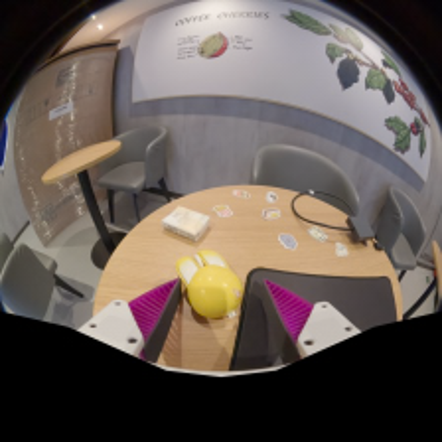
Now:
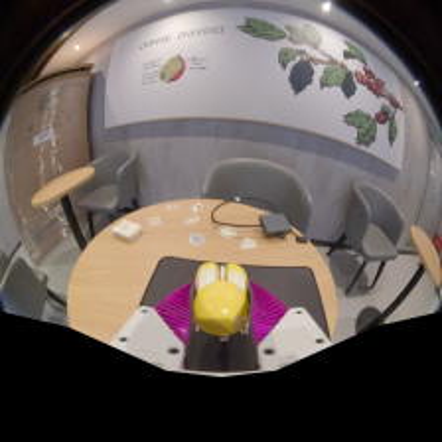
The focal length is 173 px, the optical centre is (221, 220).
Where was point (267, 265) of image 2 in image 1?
[363, 277]
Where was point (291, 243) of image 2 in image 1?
[371, 251]
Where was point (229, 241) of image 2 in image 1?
[324, 246]
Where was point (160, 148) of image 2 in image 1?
[195, 127]
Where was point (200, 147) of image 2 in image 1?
[240, 128]
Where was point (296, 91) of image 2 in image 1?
[344, 87]
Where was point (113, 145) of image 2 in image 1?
[141, 120]
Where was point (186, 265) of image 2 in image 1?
[288, 280]
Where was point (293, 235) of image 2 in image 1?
[371, 242]
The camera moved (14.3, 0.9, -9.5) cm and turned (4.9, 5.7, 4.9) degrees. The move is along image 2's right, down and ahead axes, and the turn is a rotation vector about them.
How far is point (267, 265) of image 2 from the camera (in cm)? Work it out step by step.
In image 1: (363, 277)
Lens distortion: too large to triangulate
Estimated depth ≈ 31.7 cm
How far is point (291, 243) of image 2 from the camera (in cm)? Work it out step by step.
In image 1: (371, 251)
Lens distortion: too large to triangulate
Estimated depth ≈ 37.8 cm
